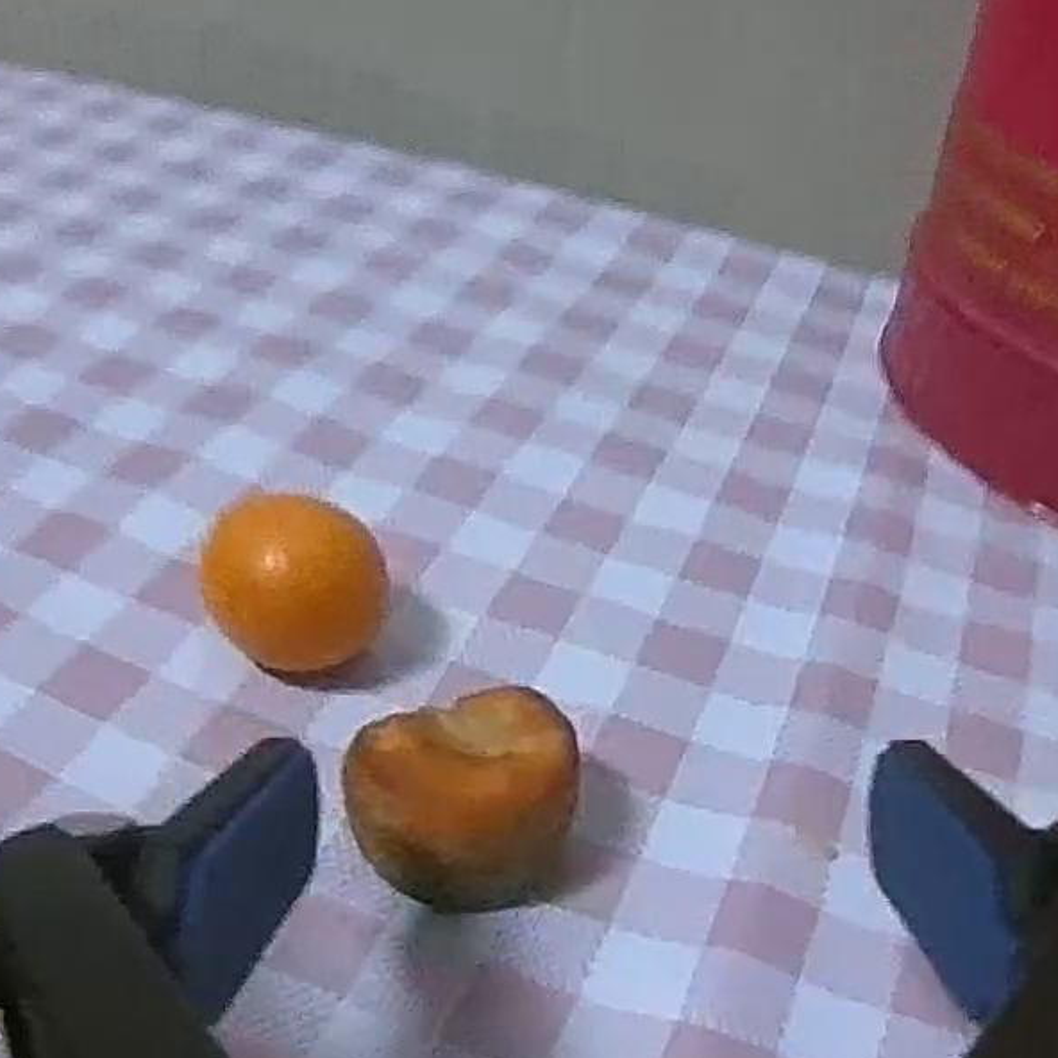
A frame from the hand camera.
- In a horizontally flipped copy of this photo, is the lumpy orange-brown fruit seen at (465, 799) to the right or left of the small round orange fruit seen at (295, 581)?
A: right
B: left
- B
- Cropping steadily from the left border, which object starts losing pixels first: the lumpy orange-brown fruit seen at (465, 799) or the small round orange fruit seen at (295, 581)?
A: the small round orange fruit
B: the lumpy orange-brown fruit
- A
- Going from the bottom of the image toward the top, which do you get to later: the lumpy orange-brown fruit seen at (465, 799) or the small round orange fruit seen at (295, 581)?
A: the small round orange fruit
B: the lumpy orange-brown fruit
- A
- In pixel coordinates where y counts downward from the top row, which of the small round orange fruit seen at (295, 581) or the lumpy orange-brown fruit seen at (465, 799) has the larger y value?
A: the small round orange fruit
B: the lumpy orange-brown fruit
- B
